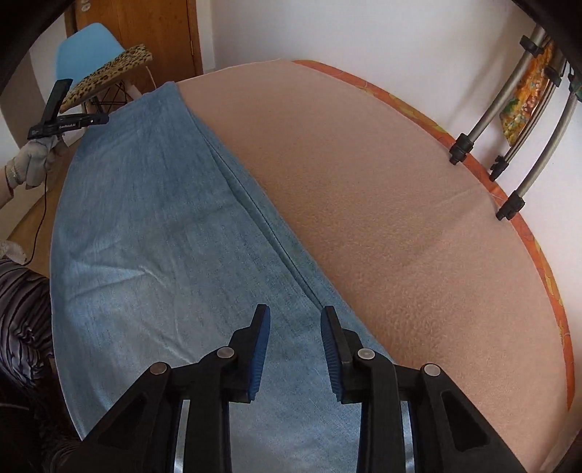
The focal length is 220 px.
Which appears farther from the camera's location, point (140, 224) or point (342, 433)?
point (140, 224)

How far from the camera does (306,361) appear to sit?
138 millimetres

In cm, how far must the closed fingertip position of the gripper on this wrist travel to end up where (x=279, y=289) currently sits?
3.3

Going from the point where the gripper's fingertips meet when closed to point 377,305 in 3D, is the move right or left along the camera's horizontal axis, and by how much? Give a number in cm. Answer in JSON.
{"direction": "right", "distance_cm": 6.6}

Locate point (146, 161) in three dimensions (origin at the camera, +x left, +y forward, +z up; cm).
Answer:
(18.2, 21.8, 11.4)

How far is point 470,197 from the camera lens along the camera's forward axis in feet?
0.757

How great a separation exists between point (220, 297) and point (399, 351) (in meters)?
0.143

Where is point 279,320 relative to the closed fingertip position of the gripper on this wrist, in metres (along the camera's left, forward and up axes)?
(0.010, 0.019, -0.010)

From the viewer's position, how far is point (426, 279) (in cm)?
17.7

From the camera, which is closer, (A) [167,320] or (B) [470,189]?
(A) [167,320]

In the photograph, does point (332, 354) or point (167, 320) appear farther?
point (167, 320)

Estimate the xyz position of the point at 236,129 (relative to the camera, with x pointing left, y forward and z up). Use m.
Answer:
(0.077, 0.264, 0.168)

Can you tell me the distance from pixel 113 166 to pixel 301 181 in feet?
0.868

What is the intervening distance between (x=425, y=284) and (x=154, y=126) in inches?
16.43

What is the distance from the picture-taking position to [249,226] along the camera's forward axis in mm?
181

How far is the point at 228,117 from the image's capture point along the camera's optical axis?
0.922ft

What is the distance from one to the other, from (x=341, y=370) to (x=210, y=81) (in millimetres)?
564

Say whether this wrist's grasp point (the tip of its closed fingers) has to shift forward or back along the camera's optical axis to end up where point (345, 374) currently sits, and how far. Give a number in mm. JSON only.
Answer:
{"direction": "back", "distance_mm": 60}

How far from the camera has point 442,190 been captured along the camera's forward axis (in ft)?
0.752

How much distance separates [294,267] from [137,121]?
0.393 metres

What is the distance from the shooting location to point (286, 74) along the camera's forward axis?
1.251 ft

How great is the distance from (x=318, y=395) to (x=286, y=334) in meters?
0.049

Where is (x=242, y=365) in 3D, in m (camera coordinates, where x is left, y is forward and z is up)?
(0.018, 0.071, -0.040)

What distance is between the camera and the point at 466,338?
152 millimetres

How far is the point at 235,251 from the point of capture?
0.551 ft

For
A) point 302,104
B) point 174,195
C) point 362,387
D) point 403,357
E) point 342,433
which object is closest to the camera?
point 362,387

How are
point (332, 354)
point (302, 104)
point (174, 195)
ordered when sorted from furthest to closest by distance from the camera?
point (302, 104) → point (174, 195) → point (332, 354)
